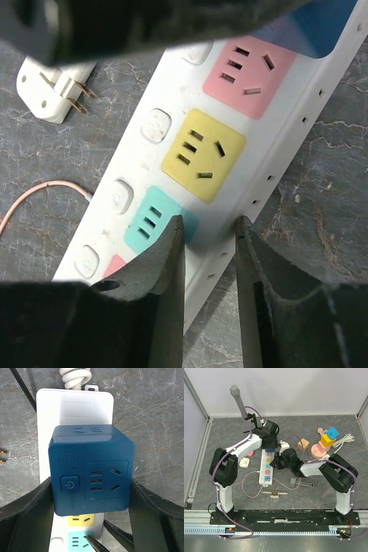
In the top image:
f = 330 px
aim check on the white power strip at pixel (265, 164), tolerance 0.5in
Nope.
